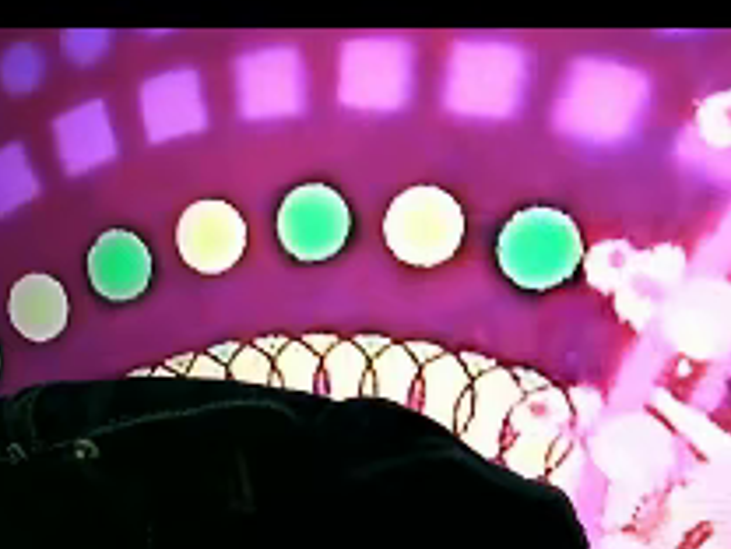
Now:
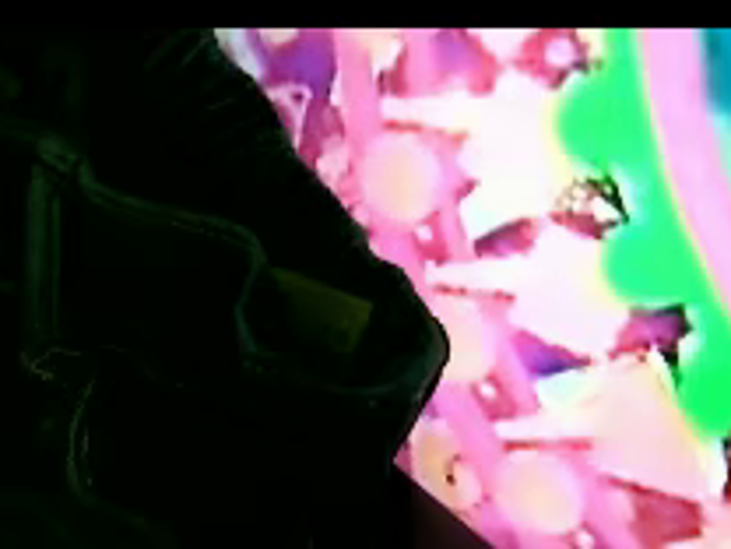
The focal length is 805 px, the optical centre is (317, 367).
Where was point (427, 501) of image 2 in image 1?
on the gripper
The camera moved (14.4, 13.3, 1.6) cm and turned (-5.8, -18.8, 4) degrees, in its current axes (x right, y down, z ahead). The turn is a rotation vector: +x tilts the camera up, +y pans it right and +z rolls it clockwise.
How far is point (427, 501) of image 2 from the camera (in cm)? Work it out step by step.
Match in image 1: it moves with the camera, so can't triangulate
Estimated depth ≈ 14.1 cm
